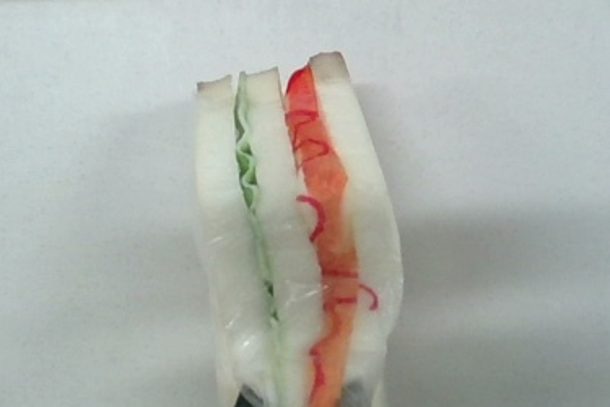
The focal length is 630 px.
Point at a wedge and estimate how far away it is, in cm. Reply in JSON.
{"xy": [293, 284], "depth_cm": 14.0}
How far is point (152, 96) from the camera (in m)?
0.232
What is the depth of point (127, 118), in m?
0.232
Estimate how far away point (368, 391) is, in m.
0.134
